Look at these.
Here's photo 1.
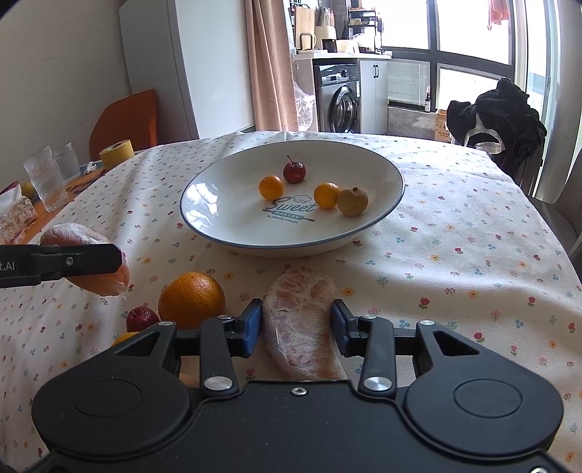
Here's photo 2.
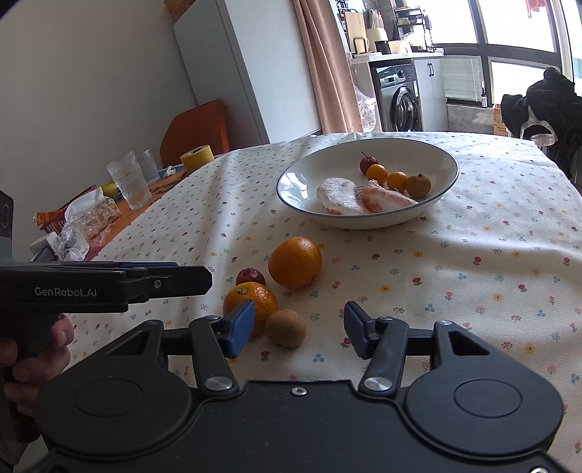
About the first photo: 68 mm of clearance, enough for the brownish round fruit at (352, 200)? yes
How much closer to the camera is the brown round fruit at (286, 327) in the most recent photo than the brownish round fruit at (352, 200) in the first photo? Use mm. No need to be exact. 58 mm
